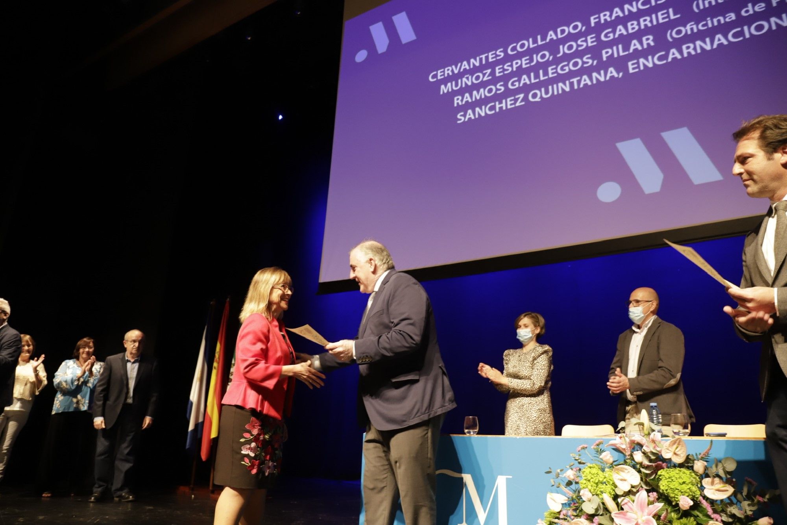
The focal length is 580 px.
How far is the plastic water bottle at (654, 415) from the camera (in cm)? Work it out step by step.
Opposite edges: (653, 402), (656, 429)
Real span: about 9.3 cm
Span in pixels = sqrt((656 - 653)^2 + (429 - 402)^2) = 27 px
Depth = focal length * real span / span in pixels = 580 * 9.3 / 27 = 199.8 cm
